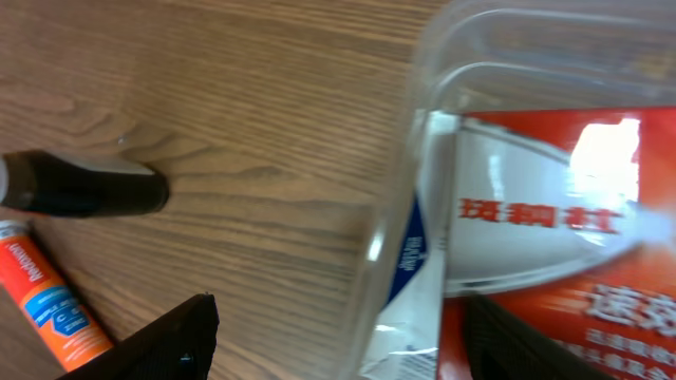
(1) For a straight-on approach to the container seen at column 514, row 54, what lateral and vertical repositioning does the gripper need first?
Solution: 97 millimetres to the right, 61 millimetres up
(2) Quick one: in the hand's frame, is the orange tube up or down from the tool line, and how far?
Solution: 117 millimetres down
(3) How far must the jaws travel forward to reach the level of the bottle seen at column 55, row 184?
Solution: 85 millimetres
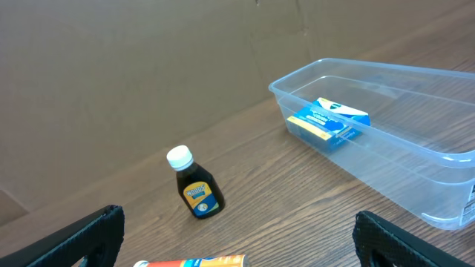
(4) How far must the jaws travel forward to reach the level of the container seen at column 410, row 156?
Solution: 107 millimetres
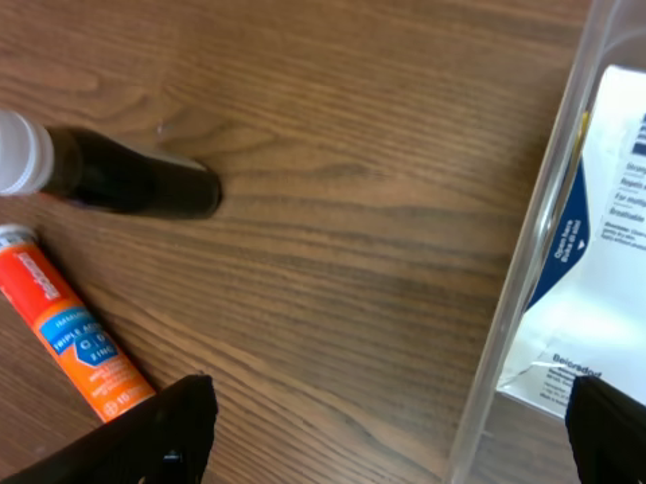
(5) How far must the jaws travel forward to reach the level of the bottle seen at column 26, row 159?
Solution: 77 millimetres
